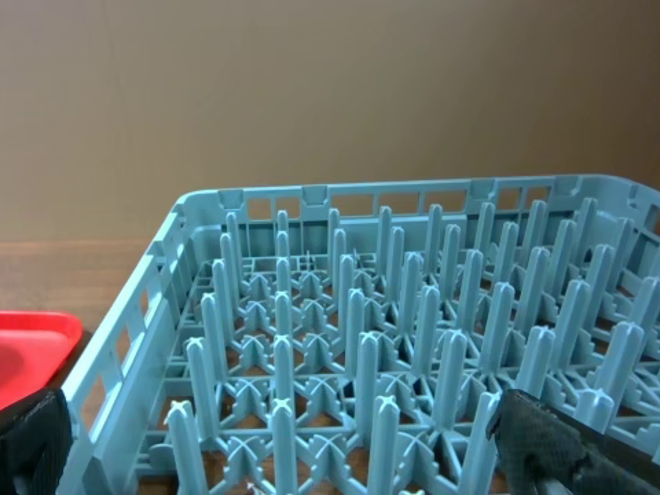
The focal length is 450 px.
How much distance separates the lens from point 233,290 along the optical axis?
42.8 centimetres

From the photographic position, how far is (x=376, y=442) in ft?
0.784

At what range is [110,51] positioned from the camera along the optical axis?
1.691ft

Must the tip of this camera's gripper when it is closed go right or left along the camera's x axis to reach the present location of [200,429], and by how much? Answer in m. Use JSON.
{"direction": "left", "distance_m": 0.078}

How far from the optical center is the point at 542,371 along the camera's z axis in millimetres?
286

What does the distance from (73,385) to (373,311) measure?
27.4 centimetres

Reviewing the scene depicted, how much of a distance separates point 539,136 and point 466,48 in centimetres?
15.4

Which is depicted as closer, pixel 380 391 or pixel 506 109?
pixel 380 391

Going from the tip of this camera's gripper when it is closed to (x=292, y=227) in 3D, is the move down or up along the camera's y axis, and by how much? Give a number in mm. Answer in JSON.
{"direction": "up", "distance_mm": 57}

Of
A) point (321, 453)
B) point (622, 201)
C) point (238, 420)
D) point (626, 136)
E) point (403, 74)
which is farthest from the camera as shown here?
point (626, 136)

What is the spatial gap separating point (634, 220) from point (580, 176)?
68 millimetres

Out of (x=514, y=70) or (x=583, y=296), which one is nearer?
(x=583, y=296)

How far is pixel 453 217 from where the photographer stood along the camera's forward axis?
1.650 feet

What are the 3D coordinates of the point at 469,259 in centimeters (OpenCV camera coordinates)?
(11.8, 1.0, 39.5)

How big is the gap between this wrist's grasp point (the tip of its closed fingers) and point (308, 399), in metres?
0.254

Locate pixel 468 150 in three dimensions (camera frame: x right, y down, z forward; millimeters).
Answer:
(180, -128, 609)

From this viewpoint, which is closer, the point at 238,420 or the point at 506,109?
the point at 238,420

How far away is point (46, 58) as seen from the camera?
0.511 metres

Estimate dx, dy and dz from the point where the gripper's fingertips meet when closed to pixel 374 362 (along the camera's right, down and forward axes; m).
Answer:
(0.037, 0.037, 0.187)

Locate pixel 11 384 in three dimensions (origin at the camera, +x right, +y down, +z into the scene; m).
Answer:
(-0.268, 0.116, 0.347)

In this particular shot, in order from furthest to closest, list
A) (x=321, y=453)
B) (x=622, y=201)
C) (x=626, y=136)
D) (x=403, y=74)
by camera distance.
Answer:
1. (x=626, y=136)
2. (x=403, y=74)
3. (x=622, y=201)
4. (x=321, y=453)

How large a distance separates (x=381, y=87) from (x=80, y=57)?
37.4 centimetres

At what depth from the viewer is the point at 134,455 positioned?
10.70 inches

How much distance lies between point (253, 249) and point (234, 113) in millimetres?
183

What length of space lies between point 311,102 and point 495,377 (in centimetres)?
38.3

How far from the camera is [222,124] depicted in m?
0.564

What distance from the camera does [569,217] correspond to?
0.526 m
